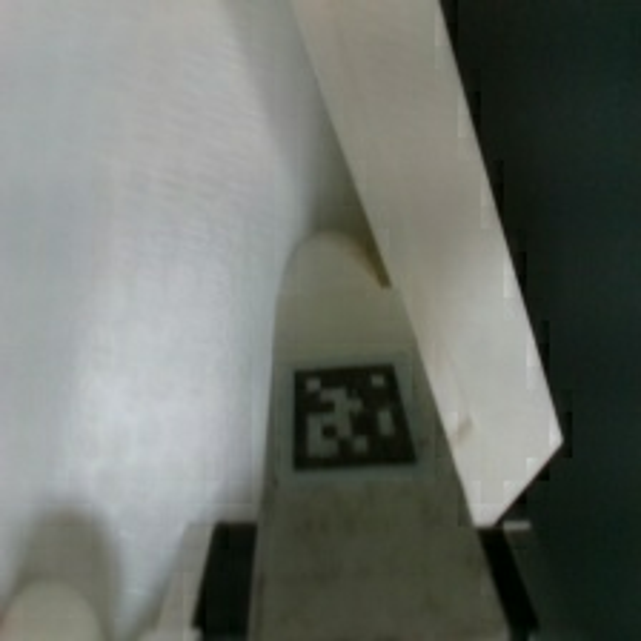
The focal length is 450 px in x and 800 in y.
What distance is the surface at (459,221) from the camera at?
Somewhere near 10.8 centimeters.
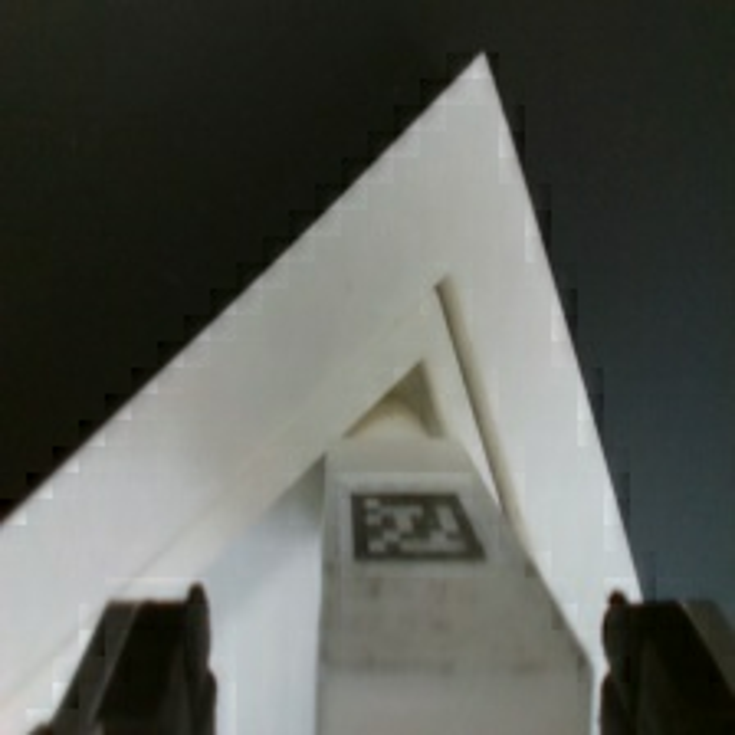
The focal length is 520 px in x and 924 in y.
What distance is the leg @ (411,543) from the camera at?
Somewhere near 7.1 centimeters.
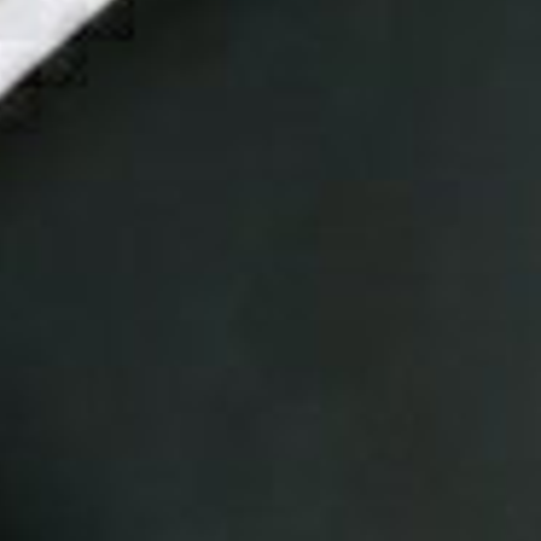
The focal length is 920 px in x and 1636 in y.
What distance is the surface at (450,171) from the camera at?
Somewhere near 16.1 centimeters.
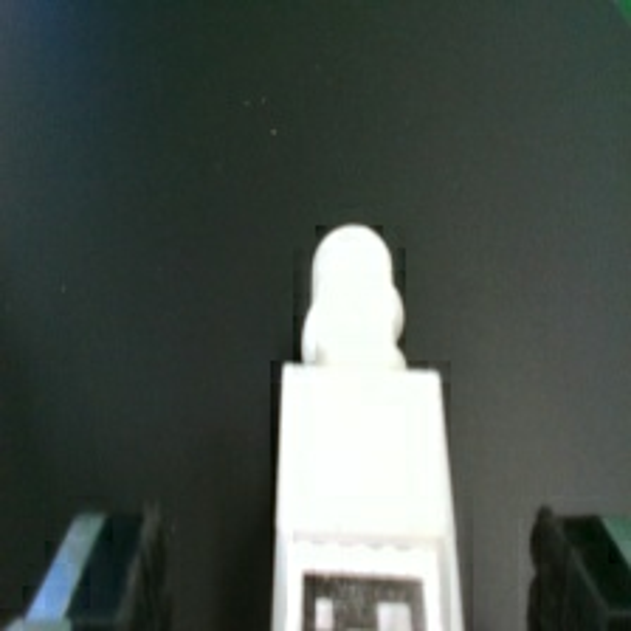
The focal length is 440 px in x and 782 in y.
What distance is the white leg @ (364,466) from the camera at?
Somewhere near 7.8 centimeters.
